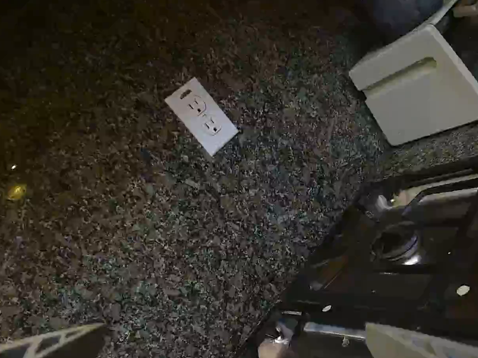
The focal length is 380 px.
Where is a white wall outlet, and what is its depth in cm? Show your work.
Position in the image: (197, 109)
Edges: (179, 87), (224, 143)
Apparent size = √((224 - 179)² + (143 - 87)²) = 72 px
Physical size ≈ 11.2 cm
Distance = focal length · physical size / apparent size = 380 · 11.2 / 72 = 59.1 cm
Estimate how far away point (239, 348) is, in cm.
53.6
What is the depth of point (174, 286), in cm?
55.9
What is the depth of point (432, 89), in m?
0.63
